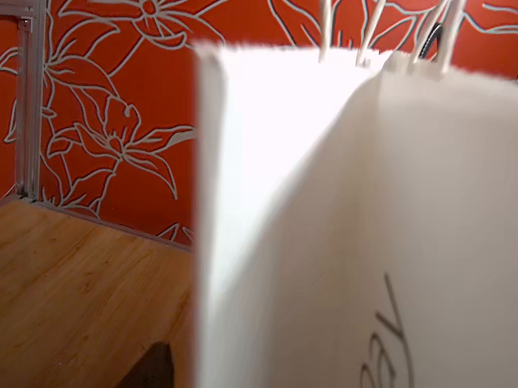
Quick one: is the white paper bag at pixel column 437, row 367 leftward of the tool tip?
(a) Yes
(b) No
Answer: b
